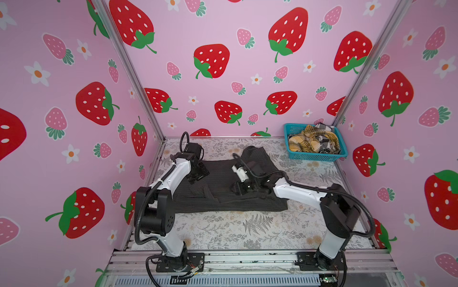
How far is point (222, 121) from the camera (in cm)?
117.1
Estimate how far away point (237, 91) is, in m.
1.006
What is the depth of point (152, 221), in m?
0.475
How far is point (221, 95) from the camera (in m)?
1.032
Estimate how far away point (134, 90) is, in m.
0.946
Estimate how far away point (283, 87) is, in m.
0.994
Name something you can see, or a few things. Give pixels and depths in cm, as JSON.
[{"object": "yellow plaid shirt in basket", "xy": [307, 142], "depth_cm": 107.1}, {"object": "grey white shirt in basket", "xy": [327, 145], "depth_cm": 100.4}, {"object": "teal plastic basket", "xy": [290, 129], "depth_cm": 119.7}]
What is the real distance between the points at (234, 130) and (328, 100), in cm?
61.9
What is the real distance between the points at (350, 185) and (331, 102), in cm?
51.5
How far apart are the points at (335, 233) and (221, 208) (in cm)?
53.1
